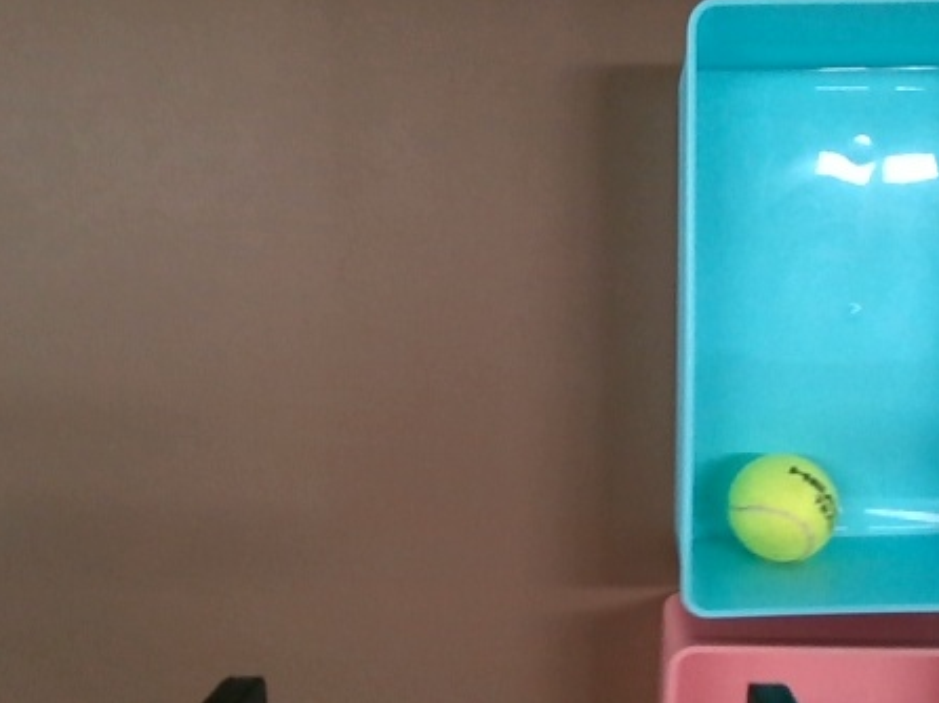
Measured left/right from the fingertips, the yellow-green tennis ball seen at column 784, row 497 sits 6 inches to the right.
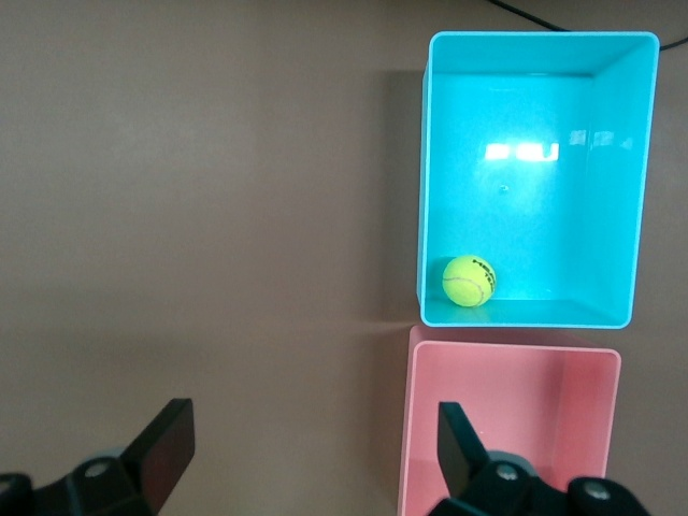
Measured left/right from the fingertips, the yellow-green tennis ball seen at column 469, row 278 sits 6 inches to the right.
